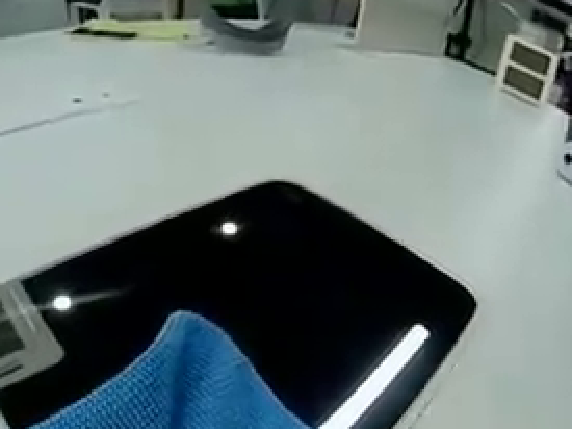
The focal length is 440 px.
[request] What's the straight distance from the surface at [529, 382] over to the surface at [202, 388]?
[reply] 17.7 cm
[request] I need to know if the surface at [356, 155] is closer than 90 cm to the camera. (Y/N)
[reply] Y
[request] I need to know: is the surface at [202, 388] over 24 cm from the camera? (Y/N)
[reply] N
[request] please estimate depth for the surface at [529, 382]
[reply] 19.7 cm
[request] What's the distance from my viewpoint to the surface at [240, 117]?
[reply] 42.7 cm
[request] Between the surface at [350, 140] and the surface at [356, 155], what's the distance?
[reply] 3.4 cm
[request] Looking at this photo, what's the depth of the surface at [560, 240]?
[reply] 36.2 cm
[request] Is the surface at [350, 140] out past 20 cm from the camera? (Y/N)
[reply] Y
